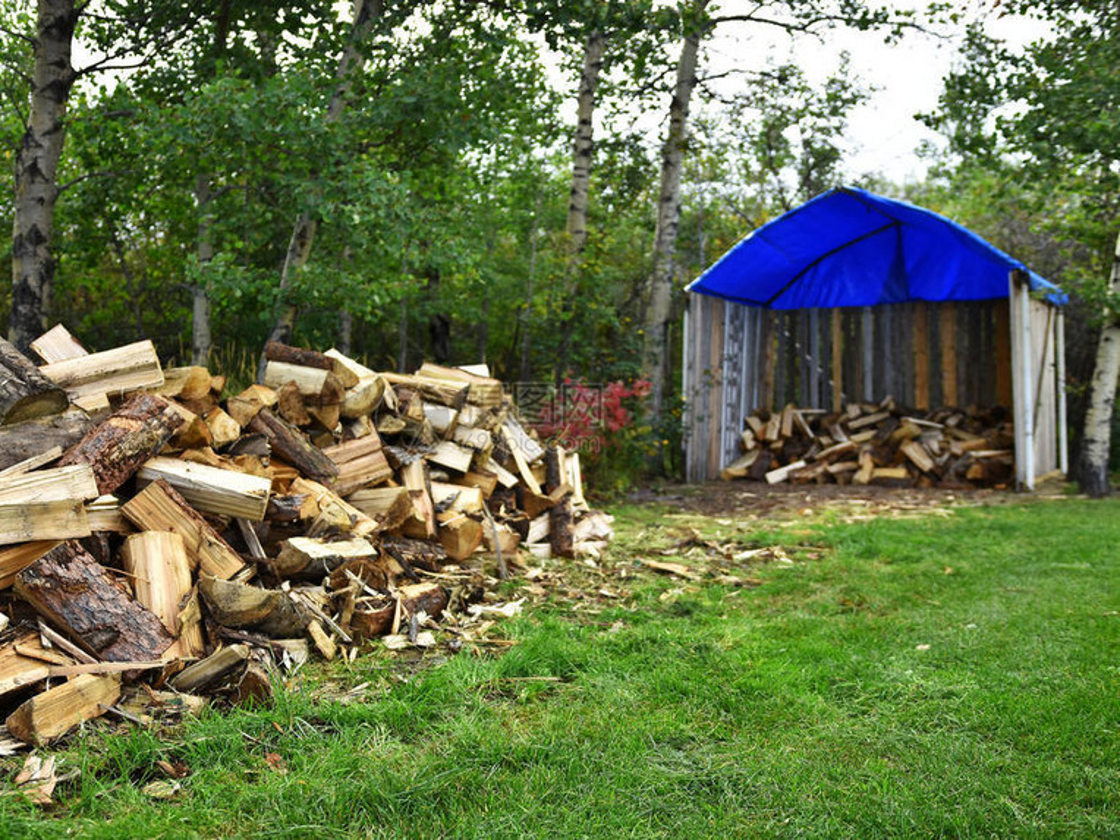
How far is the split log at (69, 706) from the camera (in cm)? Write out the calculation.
Opposite edges: (11, 734), (120, 680)
Real size ~ 37.2 cm
Apparent size = sqrt((120 - 11)**2 + (734 - 680)**2) = 122 px
Focal length ~ 880 px
Depth = focal length * real size / apparent size = 880 * 37.2 / 122 = 268.3 cm
